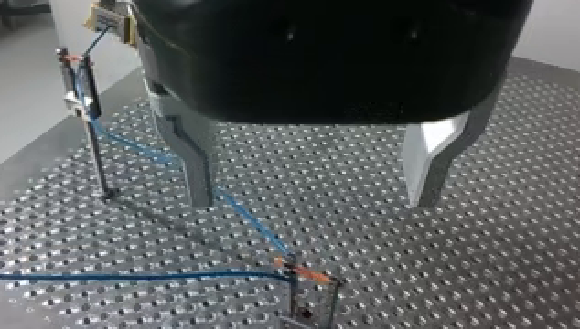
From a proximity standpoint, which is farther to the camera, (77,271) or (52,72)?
(52,72)

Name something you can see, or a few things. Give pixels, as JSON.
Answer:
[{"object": "clip", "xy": [306, 275]}]

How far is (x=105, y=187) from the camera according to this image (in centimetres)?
57.7

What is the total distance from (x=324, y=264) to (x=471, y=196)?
0.19m

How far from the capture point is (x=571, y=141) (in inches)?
27.01

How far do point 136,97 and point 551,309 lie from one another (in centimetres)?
53.4

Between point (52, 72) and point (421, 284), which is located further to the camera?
point (52, 72)

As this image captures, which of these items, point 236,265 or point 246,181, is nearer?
point 236,265

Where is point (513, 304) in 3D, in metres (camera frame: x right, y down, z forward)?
(0.197, 0.123, 0.500)

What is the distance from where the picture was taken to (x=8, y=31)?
2239 millimetres

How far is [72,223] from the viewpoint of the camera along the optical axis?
21.67 inches

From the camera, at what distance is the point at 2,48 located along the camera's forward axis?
214.3cm

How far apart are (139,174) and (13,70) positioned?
1700 millimetres

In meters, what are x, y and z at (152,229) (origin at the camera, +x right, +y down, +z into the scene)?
(-0.137, 0.065, 0.550)

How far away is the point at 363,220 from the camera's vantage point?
0.57 meters

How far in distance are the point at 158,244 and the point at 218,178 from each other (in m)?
0.11

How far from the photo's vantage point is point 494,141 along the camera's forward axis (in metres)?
0.68

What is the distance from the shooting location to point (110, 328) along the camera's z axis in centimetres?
46.3
